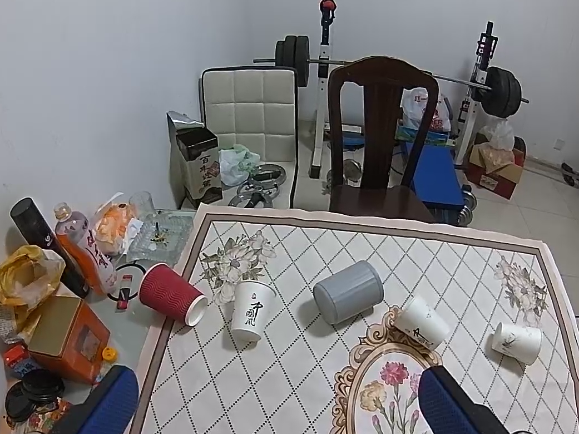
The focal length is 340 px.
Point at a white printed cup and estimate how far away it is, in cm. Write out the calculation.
Position in the image: (253, 298)
Endpoints: (244, 341), (258, 281)
Size in the image = sqrt((258 - 244)^2 + (341 - 281)^2) = 62 px
Actual size: about 10.4 cm
Distance from the camera = focal length * actual size / size in the image = 340 * 10.4 / 62 = 57.0 cm
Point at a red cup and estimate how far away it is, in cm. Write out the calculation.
Position in the image: (163, 290)
Endpoints: (143, 278), (204, 311)
Size in the image = sqrt((204 - 143)^2 + (311 - 278)^2) = 69 px
Actual size: about 12.6 cm
Distance from the camera = focal length * actual size / size in the image = 340 * 12.6 / 69 = 62.1 cm
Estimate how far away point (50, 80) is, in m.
0.507
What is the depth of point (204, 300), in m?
0.598
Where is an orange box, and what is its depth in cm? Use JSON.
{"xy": [68, 341], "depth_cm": 46.6}
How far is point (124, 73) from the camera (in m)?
0.756
